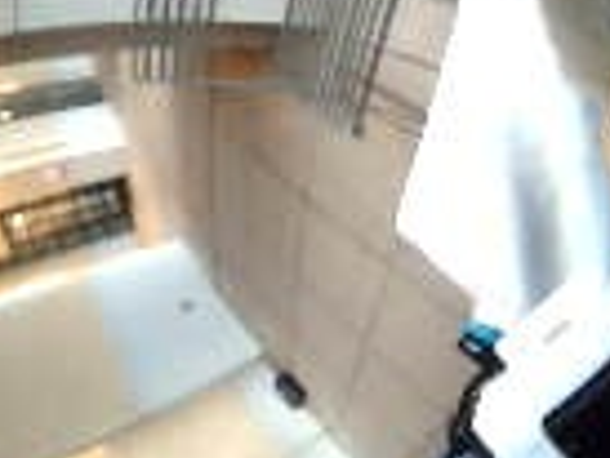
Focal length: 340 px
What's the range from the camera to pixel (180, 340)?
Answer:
341.7 cm.
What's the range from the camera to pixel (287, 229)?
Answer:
216.4 cm.
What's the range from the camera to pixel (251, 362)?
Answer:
335.4 cm.
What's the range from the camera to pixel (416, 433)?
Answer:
185.2 cm.
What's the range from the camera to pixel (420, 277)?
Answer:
139.1 cm.
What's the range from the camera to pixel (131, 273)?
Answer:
404.9 cm.
